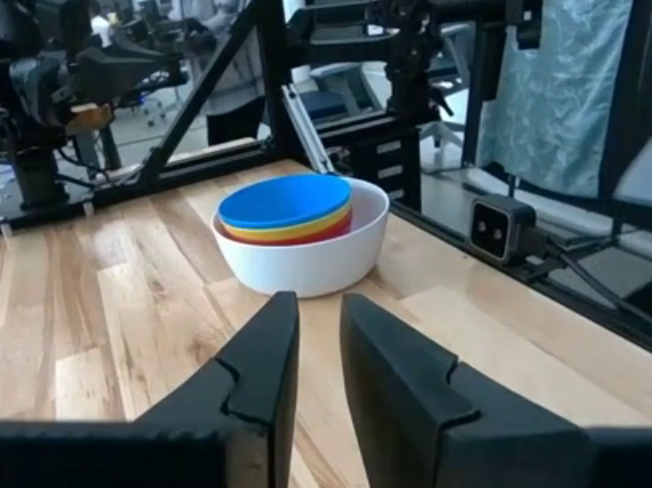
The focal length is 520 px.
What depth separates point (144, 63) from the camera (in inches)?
21.20

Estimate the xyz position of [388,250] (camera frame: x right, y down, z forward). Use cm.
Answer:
(5.8, 0.6, 50.6)

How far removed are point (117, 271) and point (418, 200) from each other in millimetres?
577

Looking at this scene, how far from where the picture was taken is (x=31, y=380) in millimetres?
375

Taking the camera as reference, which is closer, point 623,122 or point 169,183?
point 169,183

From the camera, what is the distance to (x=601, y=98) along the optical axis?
2212mm

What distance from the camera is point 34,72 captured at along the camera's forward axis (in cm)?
49.7

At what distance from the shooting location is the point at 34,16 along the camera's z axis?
1.798 feet

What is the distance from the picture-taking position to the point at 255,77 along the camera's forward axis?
30.89 inches

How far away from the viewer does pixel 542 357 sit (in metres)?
0.352

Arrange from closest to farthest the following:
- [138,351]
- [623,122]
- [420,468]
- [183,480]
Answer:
[183,480]
[420,468]
[138,351]
[623,122]

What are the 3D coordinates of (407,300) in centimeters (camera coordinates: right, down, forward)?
(6.4, 4.5, 42.6)

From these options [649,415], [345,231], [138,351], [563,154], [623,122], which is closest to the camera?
[649,415]

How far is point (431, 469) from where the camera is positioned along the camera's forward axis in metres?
0.063

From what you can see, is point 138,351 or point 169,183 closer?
point 138,351

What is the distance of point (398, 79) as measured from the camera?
876 millimetres

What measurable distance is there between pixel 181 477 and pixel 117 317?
0.448 m

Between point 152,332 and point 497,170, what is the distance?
8.268 ft

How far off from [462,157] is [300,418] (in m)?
2.766

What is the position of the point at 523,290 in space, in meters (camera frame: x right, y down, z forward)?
(0.153, 0.036, 0.422)

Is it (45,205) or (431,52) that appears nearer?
(45,205)

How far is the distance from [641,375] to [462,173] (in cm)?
263.0

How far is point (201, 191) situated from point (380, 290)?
0.385 meters
